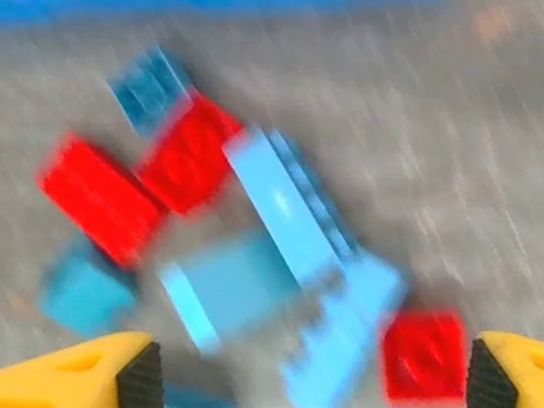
Question: Relative to the red lego at (84, 181), does the gripper go toward or away from it when sliding slightly right in the camera's view? Format: JSON
Answer: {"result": "away from"}

Question: If you traced a finger across the picture starting from its right side, would it hit the red lego at (84, 181) after the long blue brick at (323, 376)? Format: JSON
Answer: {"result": "yes"}

Question: Sliding a ruler held flat across the picture from its bottom edge upward, which of the long blue brick at (323, 376) or the red lego at (84, 181) does the ruler reach first? Format: JSON
Answer: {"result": "the long blue brick"}

